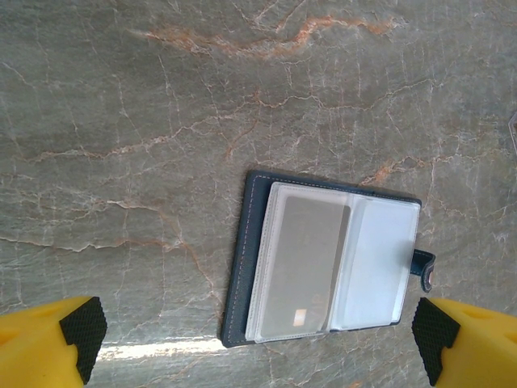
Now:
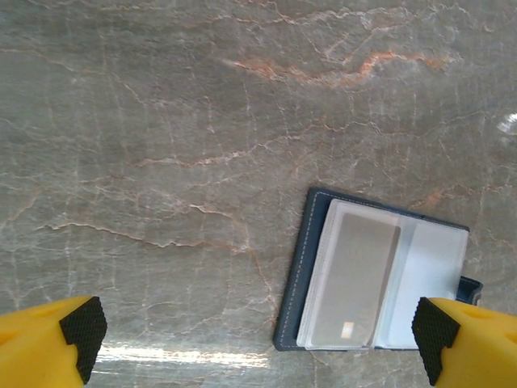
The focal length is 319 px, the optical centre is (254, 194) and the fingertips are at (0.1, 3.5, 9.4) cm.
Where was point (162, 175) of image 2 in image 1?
[68, 170]
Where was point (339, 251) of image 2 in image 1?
[285, 237]
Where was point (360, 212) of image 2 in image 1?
[305, 194]
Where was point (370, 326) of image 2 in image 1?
[324, 311]
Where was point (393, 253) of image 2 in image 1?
[344, 234]
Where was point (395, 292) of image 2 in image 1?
[348, 273]
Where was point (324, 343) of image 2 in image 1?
[275, 333]
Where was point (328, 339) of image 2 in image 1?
[279, 330]
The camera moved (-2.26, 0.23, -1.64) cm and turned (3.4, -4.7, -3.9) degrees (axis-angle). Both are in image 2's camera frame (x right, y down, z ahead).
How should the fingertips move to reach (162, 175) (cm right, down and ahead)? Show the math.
In image 1: (68, 170)
Lens distortion: small
Corrected for the turn = (68, 170) rotated by (-3.4, 4.7, 3.9) degrees = (103, 178)
Shift in x = 103 - 162 = -59 px
Pixels from centre = 103 - 254 = -151 px
Depth = (focal length * move right - pixels from centre * move ahead) / shift = (319 * (-2.26) - (-151) * (-1.64)) / (-59) = (-720.94 - 247.64) / (-59) = -968.58 / (-59) = 16.4 cm
Right of the camera = (x - centre x) * depth / focal length = (162 - 254) * 16.4 / 319 = -4.7 cm
Down from the camera = (y - centre y) * depth / focal length = (175 - 194) * 16.4 / 319 = -1.0 cm
From the fingertips = (right, down, depth) - fingertips = (-4.7, -1.0, 16.4) - (0.1, 3.5, 9.4) = (-4.8, -4.5, 7.0) cm
Between the fingers? no
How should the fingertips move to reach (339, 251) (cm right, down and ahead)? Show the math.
In image 1: (285, 237)
Lens distortion: small
Corrected for the turn = (285, 237) rotated by (-3.4, 4.7, 3.9) degrees = (308, 260)
Shift in x = 308 - 339 = -31 px
Pixels from centre = 308 - 254 = 54 px
Depth = (focal length * move right - pixels from centre * move ahead) / shift = (319 * (-2.26) - 54 * (-1.64)) / (-31) = (-720.94 - (-88.56)) / (-31) = -632.38 / (-31) = 20.4 cm
Right of the camera = (x - centre x) * depth / focal length = (339 - 254) * 20.4 / 319 = 5.4 cm
Down from the camera = (y - centre y) * depth / focal length = (251 - 194) * 20.4 / 319 = 3.6 cm
From the fingertips = (right, down, depth) - fingertips = (5.4, 3.6, 20.4) - (0.1, 3.5, 9.4) = (5.3, 0.1, 11.0) cm
Between the fingers? no
